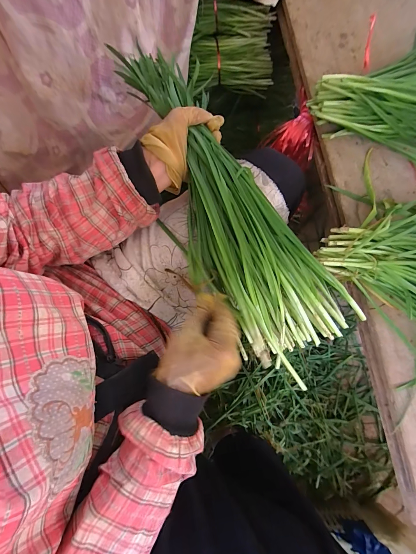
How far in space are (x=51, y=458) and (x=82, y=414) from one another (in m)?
0.050

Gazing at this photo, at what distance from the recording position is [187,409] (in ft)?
0.807

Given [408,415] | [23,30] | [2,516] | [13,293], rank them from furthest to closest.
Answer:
1. [23,30]
2. [408,415]
3. [13,293]
4. [2,516]

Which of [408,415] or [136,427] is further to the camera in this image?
[408,415]

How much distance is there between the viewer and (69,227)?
0.303 metres

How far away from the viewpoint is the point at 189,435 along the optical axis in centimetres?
25.1

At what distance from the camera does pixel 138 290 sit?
0.351 meters

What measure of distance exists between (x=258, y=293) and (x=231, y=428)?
0.356 metres

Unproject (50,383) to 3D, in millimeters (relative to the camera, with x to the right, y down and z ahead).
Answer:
(-132, 89, 219)

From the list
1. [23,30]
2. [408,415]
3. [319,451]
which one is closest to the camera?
[408,415]

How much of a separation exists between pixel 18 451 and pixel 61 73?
60.7 centimetres

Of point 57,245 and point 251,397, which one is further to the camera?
point 251,397

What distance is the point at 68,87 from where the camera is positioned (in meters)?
0.508

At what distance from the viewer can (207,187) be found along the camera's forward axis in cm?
30.5

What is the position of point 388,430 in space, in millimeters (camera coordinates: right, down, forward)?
(217, 186, 316)

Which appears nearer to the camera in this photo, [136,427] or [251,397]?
[136,427]

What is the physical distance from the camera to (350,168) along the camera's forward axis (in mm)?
379

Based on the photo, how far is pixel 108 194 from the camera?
0.953 ft

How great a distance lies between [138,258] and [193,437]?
22.8cm

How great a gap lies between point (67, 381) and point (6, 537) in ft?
0.329

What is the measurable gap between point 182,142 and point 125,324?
230 millimetres

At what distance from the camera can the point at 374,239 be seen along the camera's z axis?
1.000 feet

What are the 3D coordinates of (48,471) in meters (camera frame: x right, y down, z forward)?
(-0.108, 0.132, 0.178)
